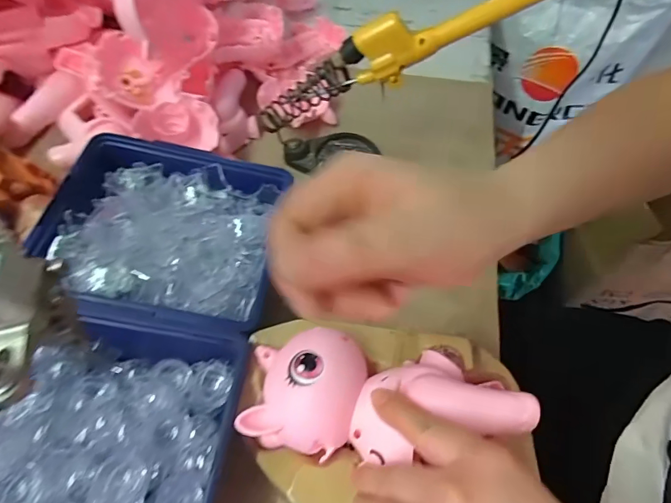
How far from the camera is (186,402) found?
26.8 cm

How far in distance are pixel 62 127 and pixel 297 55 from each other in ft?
0.85

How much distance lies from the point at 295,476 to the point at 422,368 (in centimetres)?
9.2

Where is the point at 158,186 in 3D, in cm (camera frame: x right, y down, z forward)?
(-13.9, -5.1, 33.0)

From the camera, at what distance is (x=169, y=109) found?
374 mm

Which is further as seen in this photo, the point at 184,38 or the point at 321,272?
the point at 184,38

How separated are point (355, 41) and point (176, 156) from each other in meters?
0.17

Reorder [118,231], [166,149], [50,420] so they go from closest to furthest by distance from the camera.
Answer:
[50,420] → [118,231] → [166,149]

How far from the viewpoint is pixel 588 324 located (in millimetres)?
459

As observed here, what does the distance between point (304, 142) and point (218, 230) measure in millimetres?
145

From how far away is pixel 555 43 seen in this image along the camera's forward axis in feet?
2.12

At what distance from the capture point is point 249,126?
0.43m

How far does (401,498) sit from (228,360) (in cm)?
15.2

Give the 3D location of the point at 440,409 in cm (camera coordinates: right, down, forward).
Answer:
(5.2, 7.9, 21.0)

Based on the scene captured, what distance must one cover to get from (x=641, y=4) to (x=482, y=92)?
1.060 feet

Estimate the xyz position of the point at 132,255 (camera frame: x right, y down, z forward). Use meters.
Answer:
(-0.143, 0.003, 0.297)

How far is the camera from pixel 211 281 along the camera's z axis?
311mm

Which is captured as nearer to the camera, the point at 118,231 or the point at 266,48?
the point at 118,231

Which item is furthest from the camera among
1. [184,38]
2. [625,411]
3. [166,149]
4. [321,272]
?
[625,411]

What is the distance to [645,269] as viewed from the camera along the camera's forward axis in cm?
71.6

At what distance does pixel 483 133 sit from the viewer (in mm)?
436

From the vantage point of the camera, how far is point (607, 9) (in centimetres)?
58.7

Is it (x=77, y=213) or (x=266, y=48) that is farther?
(x=266, y=48)
